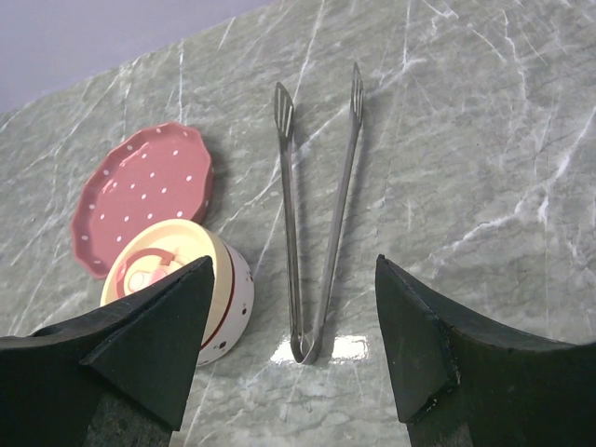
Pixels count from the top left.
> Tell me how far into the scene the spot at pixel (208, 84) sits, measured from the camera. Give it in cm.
48.5
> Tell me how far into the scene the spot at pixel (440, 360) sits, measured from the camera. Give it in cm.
7.5
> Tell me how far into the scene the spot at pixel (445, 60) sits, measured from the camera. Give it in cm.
35.5
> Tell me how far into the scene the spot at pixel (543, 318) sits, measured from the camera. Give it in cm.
23.8
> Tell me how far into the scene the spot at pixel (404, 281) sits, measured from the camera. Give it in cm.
11.3
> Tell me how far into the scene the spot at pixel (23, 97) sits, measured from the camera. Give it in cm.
66.5
